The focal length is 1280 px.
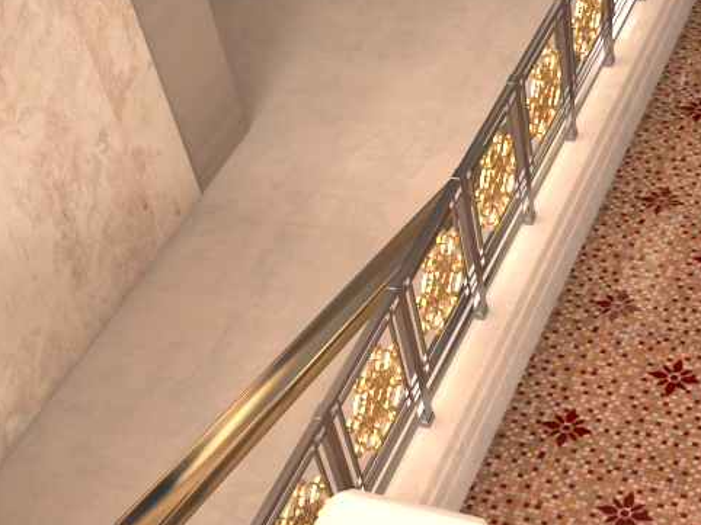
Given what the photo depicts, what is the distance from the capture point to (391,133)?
33.5ft

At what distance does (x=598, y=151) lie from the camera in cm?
442

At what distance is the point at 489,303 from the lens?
389cm

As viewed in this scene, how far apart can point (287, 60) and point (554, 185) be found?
7255 mm

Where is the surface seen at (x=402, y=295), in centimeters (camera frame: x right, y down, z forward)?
(13, 8, 326)

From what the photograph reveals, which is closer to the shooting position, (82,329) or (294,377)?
(294,377)

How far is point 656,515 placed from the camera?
3.49m

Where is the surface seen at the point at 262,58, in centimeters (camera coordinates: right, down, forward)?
(-73, -171, 1135)

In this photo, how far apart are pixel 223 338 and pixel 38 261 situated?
4.20 ft

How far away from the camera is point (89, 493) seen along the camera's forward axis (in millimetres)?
8020

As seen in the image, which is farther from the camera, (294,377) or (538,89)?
(538,89)

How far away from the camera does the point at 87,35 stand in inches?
340

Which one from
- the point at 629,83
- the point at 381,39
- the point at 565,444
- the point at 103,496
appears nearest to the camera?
the point at 565,444

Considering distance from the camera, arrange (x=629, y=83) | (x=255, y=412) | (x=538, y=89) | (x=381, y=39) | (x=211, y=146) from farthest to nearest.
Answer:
(x=381, y=39) → (x=211, y=146) → (x=629, y=83) → (x=538, y=89) → (x=255, y=412)

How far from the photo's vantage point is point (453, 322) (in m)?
3.63

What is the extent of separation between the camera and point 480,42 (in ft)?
35.8

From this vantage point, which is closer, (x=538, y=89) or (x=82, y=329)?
(x=538, y=89)

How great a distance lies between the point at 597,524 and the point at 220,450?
43.8 inches

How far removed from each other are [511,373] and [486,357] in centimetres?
19

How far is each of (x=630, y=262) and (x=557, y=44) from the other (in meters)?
0.76

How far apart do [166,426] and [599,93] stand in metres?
4.58

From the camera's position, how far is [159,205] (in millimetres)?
9575

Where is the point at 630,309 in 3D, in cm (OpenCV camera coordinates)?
(91, 15, 411)
